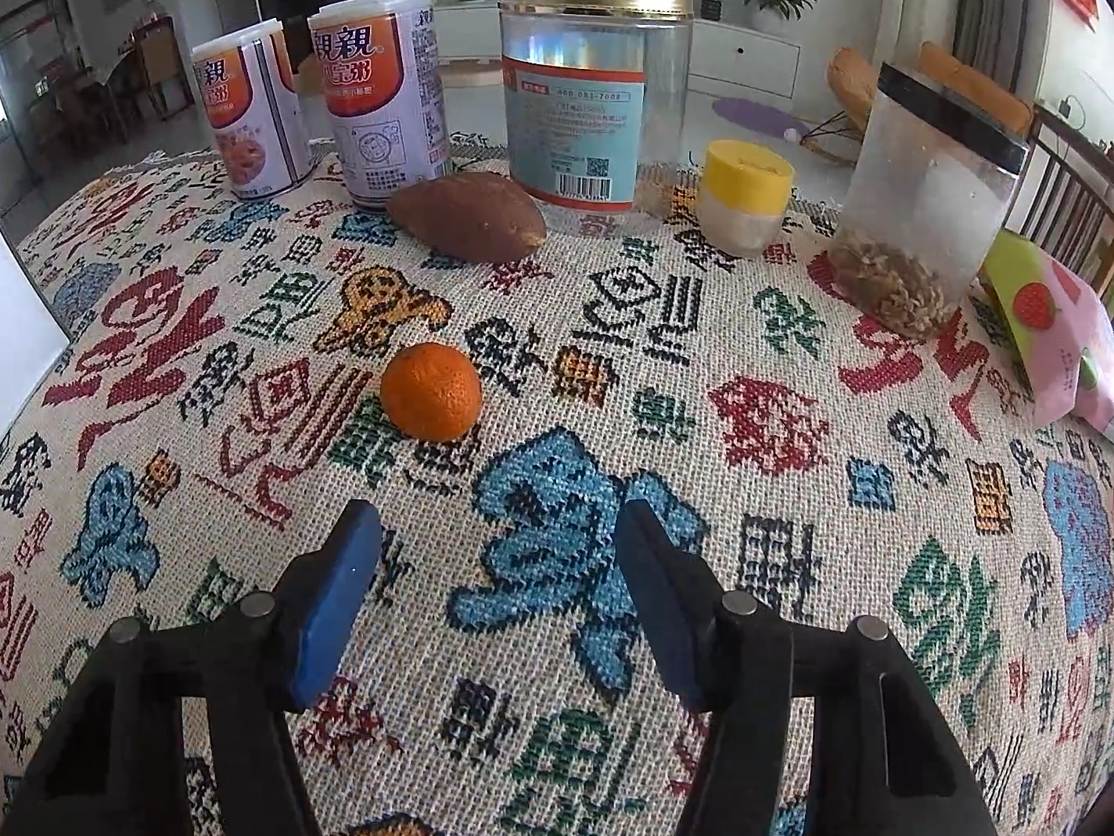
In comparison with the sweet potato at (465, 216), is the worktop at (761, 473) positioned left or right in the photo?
right

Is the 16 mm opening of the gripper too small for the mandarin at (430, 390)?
yes

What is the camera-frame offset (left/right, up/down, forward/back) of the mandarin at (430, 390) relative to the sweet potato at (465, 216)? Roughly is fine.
left: 6 mm, down: 71 mm, back: 54 mm

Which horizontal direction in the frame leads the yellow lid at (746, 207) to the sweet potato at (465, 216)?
left

